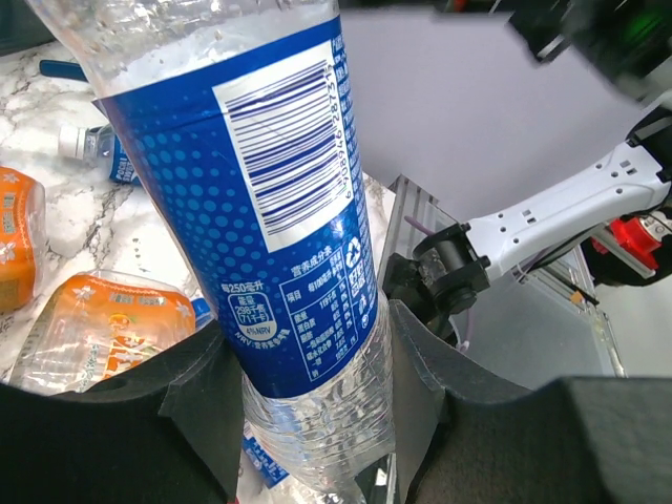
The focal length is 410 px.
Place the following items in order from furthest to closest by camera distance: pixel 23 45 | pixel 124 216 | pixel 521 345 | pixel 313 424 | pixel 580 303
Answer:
pixel 580 303, pixel 521 345, pixel 23 45, pixel 124 216, pixel 313 424

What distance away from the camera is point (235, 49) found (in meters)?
0.069

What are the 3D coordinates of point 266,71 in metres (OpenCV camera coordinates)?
(-0.013, -0.032, 0.072)

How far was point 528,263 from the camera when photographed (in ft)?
2.540

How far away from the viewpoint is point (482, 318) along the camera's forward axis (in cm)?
65.7

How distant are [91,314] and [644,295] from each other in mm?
1551

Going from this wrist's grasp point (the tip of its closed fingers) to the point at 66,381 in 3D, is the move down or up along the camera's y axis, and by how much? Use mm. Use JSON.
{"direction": "down", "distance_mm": 61}

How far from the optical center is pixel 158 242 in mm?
426

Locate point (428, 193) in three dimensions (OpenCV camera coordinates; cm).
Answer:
(17.3, -12.3, 79.9)

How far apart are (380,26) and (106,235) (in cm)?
47.8

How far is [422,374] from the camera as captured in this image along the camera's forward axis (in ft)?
0.266

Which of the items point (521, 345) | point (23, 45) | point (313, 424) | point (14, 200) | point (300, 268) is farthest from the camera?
point (521, 345)

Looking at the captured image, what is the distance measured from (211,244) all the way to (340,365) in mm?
49

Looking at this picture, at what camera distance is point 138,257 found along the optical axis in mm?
404

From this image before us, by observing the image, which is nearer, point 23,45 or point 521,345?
point 23,45

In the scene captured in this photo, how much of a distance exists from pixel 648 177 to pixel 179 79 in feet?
1.526

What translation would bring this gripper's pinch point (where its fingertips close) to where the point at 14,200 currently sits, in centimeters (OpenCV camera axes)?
(-23.3, -6.1, 15.1)

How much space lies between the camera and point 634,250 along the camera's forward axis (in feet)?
3.943

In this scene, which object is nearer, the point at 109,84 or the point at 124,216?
the point at 109,84

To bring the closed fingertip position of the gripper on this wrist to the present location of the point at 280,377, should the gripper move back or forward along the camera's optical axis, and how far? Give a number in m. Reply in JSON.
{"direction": "back", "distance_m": 0.043}

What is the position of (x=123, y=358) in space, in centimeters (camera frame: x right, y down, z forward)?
(-15.1, 7.1, 28.4)

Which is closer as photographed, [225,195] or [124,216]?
[225,195]

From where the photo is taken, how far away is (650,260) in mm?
1203

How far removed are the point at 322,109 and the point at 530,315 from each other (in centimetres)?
76.5

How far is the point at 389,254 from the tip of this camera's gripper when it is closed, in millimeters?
487

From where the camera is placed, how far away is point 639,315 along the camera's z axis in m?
1.299
